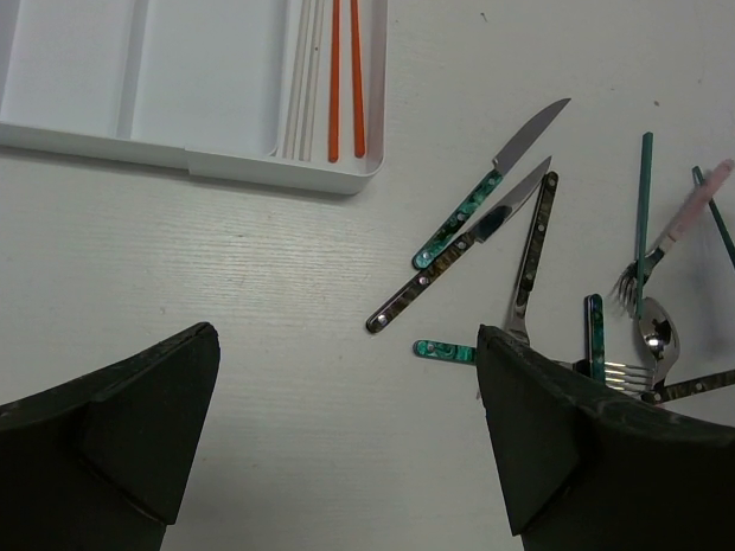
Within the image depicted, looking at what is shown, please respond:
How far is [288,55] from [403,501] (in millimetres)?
355

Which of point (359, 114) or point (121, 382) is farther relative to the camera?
point (359, 114)

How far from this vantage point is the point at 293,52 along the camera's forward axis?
14.59 inches

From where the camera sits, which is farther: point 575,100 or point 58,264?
point 575,100

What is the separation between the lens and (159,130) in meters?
0.330

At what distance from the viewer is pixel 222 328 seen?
0.323 metres

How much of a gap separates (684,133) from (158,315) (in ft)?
1.743

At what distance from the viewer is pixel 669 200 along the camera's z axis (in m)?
0.462

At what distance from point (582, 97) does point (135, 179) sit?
1.332 feet

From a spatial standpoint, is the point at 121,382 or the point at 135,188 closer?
the point at 121,382

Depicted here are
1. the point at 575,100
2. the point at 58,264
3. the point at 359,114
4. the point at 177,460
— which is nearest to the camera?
the point at 177,460

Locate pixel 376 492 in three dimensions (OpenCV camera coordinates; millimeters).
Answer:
(6, 158, 335)

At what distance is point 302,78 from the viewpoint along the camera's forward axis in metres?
0.369

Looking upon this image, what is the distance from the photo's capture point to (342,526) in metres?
0.324

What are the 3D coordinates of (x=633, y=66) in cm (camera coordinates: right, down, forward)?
(27.3, -21.4, 47.9)

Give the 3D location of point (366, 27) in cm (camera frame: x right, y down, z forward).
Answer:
(-0.1, -21.0, 39.5)

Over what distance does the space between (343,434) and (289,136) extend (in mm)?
226

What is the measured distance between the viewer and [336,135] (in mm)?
367

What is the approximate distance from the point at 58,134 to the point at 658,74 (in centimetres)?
54.9

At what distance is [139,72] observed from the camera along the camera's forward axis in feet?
1.091

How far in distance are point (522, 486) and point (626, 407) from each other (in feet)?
0.117

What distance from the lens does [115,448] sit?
3.47 inches

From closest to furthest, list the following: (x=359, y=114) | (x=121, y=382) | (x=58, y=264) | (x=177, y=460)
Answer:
(x=121, y=382) → (x=177, y=460) → (x=58, y=264) → (x=359, y=114)
